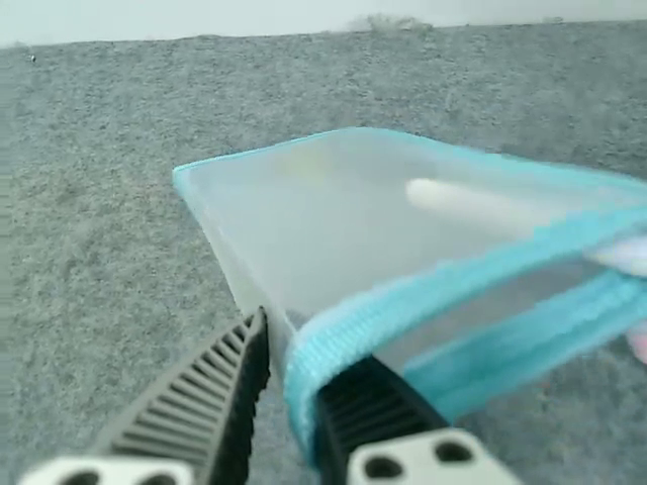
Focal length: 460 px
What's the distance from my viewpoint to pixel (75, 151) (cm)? 30.6 centimeters
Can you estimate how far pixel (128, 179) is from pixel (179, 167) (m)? 0.034 meters
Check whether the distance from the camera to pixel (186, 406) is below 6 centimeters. no
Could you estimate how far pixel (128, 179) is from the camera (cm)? 28.7 centimeters
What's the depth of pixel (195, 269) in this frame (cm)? 24.0 centimeters
